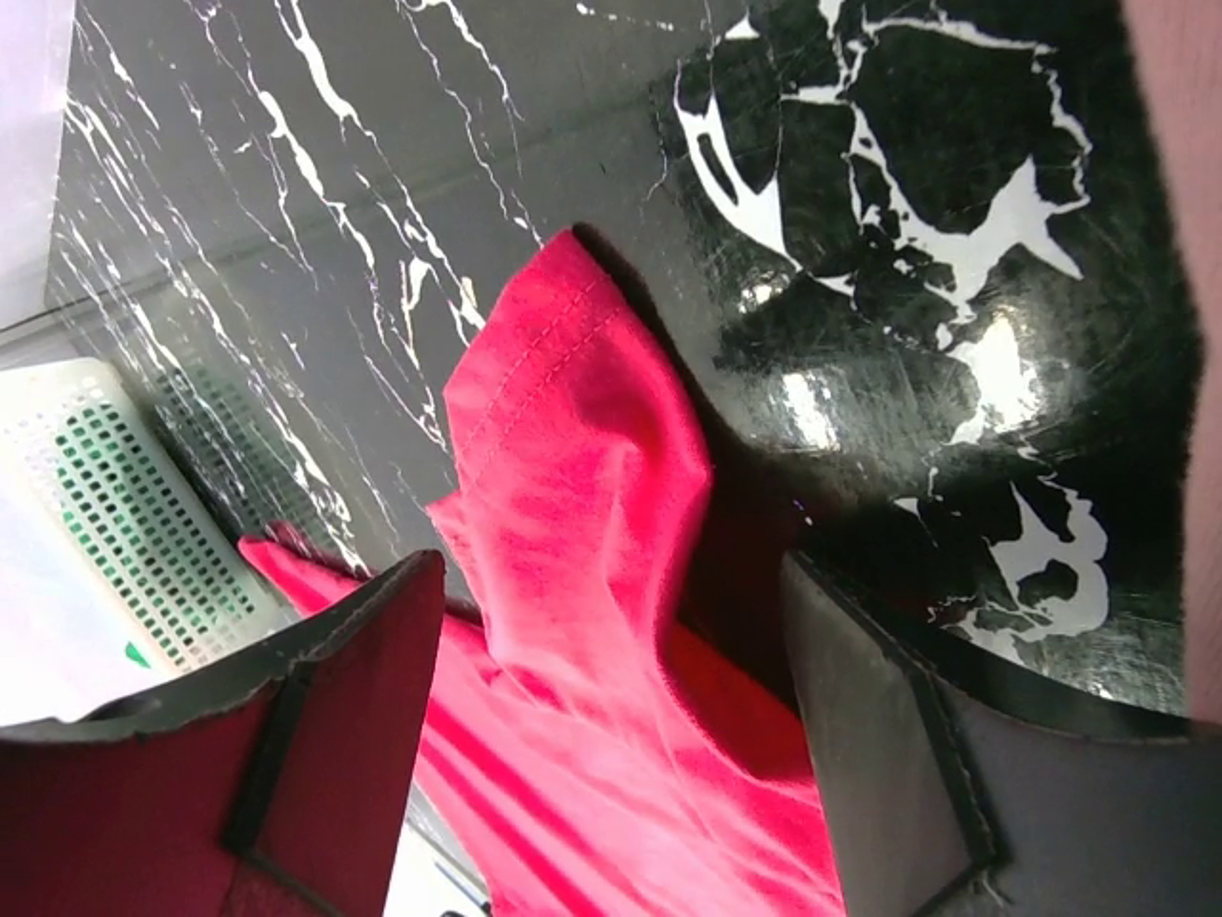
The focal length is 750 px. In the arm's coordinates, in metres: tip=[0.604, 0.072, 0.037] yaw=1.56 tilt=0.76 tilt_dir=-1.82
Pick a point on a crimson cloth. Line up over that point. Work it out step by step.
Crimson cloth: at (608, 768)
Where the gripper would land: (640, 539)
Gap right in the image ≈ -0.030 m
Gap up in the image ≈ -0.161 m
Image right, in the arm's axes = (cos(yaw), sin(yaw)) = (cos(1.56), sin(1.56)) = (0.011, 1.000)
Image up, in the arm's axes = (-sin(yaw), cos(yaw)) = (-1.000, 0.011)
Move = gap right * image right + gap up * image up = -0.030 * (0.011, 1.000) + (-0.161) * (-1.000, 0.011) = (0.161, -0.032) m
Goal = tip + move = (0.604, 0.072) + (0.161, -0.032) = (0.765, 0.040) m
Distance to move = sqrt(0.161^2 + (-0.032)^2) = 0.164 m
Lined up before the move (within 0.02 m)? 0.164 >= 0.02, so no
